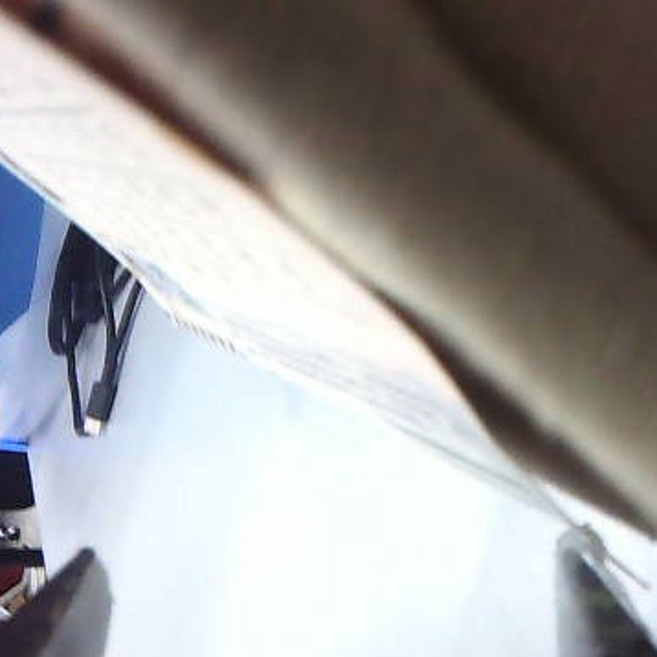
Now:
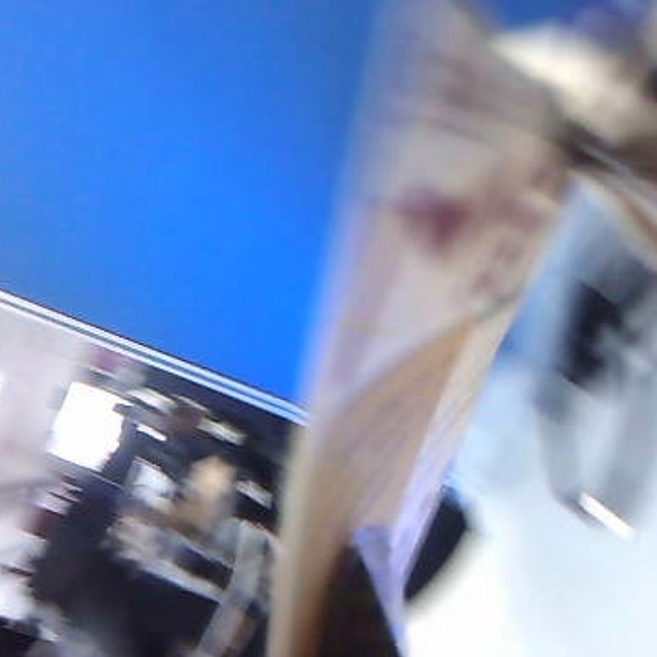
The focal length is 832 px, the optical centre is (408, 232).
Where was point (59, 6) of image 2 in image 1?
out of view
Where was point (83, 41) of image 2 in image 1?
out of view
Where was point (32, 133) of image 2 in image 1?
out of view
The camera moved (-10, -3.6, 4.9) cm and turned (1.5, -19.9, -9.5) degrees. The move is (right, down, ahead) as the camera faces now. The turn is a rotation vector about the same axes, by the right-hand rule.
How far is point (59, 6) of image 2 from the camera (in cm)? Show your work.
In image 1: out of view, so can't triangulate
Depth by eye ~ 44.8 cm
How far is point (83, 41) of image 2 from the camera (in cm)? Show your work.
In image 1: out of view, so can't triangulate
Depth by eye ~ 45.4 cm
